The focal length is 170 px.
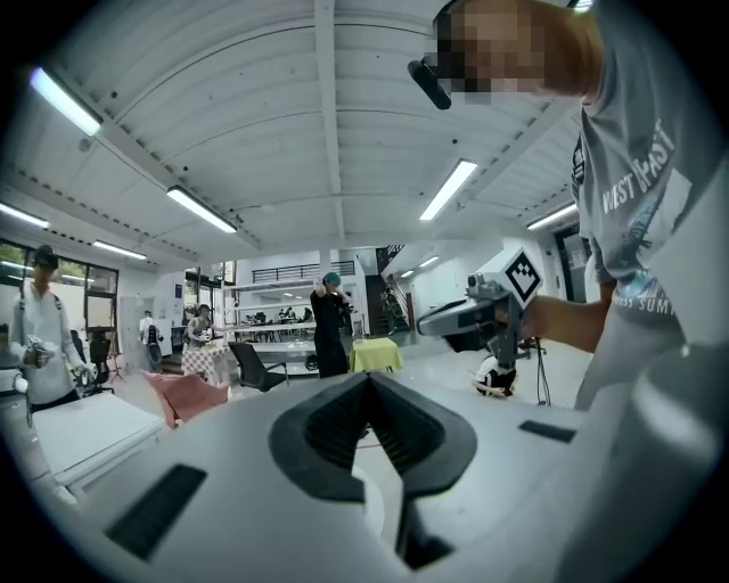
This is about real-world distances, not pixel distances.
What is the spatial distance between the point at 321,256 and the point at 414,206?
2093 mm

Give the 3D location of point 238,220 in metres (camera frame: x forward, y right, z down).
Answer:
(1.840, -1.644, -0.919)

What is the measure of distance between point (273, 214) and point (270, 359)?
9.011 ft

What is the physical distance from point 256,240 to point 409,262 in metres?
4.179

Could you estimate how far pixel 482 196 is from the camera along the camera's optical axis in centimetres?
231.6

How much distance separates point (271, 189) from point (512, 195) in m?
3.781

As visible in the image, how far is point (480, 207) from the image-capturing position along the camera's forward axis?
2673 millimetres

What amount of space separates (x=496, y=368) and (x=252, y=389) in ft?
11.183

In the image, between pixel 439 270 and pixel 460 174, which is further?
pixel 439 270

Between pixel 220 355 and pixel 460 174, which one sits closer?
pixel 460 174

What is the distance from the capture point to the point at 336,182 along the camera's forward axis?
177.3cm

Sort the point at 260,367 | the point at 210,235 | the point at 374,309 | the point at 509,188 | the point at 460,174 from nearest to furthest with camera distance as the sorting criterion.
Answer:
the point at 460,174, the point at 260,367, the point at 509,188, the point at 210,235, the point at 374,309

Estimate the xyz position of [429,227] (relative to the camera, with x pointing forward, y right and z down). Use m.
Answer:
(3.551, 1.425, -1.419)

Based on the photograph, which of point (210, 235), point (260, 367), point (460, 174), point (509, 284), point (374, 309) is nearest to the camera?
point (509, 284)

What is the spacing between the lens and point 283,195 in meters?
2.065

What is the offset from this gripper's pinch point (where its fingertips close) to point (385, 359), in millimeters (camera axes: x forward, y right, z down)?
(2201, 272, 907)

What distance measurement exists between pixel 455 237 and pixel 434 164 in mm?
2430

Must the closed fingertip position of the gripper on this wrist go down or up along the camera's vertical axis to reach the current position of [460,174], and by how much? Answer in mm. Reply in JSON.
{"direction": "up", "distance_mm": 1215}

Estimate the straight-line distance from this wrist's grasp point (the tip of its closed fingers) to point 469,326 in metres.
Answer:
0.167

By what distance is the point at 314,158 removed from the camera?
1.546m

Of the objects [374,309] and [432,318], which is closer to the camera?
[432,318]

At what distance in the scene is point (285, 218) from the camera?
2639mm

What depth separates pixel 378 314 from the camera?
5.194 m

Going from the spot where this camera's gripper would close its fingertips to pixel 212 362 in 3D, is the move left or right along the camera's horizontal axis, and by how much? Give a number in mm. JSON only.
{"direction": "left", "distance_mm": 2161}

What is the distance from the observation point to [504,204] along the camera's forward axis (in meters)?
2.496

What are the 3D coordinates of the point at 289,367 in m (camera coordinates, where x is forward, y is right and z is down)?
(2.967, -1.442, 1.456)

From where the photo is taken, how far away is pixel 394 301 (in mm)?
5149
